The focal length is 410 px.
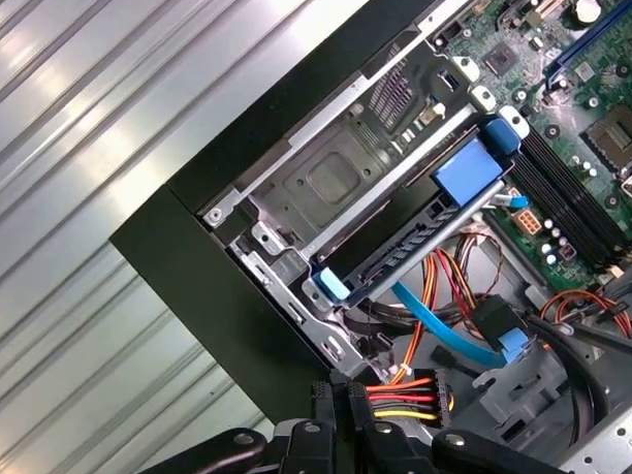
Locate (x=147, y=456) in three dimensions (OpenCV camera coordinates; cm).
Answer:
(-14.8, 19.3, 35.1)

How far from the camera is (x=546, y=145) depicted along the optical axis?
0.323 m

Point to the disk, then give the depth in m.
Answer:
(396, 255), 0.200 m

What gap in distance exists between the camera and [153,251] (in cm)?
17.6

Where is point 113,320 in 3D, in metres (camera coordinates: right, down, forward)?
(-0.177, 0.073, 0.351)

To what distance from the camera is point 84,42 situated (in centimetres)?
34.6

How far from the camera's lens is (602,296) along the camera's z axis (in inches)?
12.80

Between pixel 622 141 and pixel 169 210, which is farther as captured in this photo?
pixel 622 141

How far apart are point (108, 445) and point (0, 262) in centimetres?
18.6

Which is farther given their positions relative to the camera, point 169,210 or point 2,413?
point 2,413

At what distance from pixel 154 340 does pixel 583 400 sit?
0.319m

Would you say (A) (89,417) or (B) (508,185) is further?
(A) (89,417)

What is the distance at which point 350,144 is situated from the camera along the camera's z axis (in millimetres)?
344

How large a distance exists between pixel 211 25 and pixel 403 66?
7.91 inches

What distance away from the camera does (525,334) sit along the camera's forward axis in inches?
5.31

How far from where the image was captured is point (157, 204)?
175 mm

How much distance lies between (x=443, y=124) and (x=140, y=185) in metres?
0.262

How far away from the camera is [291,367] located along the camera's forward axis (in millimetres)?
177
